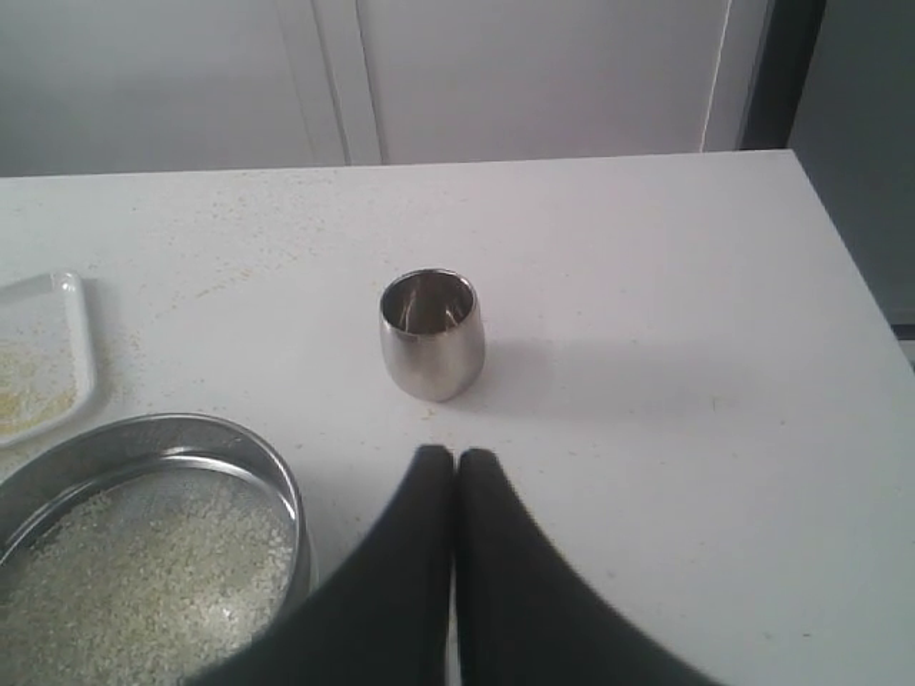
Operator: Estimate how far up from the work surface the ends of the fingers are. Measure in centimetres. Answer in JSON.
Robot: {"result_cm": 29.1}
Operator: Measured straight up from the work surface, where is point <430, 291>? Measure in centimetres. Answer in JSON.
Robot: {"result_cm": 6.1}
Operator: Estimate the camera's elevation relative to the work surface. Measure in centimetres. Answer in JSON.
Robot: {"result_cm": 39.7}
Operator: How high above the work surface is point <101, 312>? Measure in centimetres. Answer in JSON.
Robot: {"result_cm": 0.0}
